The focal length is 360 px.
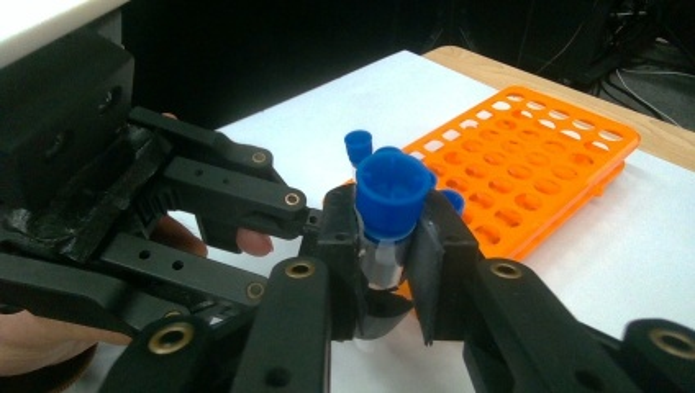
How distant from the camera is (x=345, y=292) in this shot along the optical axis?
77 mm

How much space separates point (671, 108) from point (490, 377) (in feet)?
5.994

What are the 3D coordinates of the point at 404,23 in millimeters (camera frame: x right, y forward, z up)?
(238, 1481, 719)

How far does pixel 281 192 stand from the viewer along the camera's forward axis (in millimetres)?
128

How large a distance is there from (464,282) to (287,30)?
3.659 ft

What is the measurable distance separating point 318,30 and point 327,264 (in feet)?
3.963

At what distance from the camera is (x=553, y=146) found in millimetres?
291

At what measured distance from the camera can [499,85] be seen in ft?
1.560

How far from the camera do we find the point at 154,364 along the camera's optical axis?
0.159 ft

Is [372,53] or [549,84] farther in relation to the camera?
[372,53]

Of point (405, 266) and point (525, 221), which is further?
point (525, 221)

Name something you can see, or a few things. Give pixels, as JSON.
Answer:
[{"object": "blue cap", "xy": [392, 190]}]

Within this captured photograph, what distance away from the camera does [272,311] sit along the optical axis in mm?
57

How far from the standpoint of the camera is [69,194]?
0.109 metres

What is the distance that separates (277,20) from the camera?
3.302 feet

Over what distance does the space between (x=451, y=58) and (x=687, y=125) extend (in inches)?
51.21

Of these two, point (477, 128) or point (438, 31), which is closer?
point (477, 128)

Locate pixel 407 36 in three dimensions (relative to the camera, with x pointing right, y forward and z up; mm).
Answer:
(259, 1526, 684)
